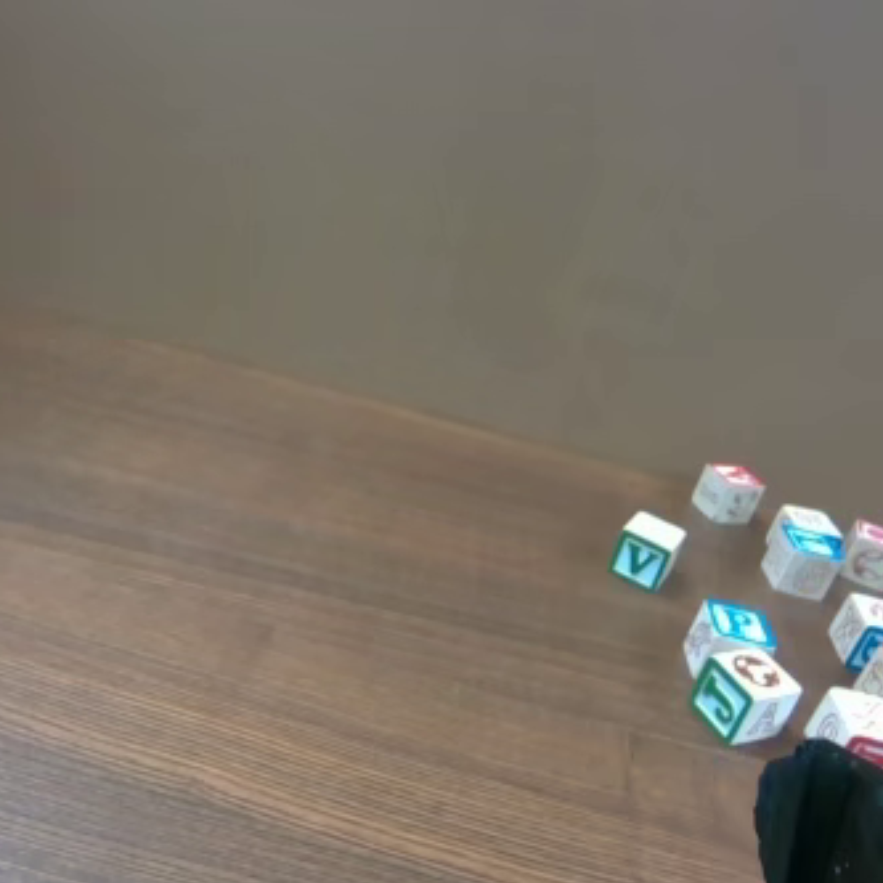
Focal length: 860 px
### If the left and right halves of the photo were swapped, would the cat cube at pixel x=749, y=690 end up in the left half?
Yes.

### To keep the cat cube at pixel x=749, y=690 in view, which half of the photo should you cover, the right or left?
Left.

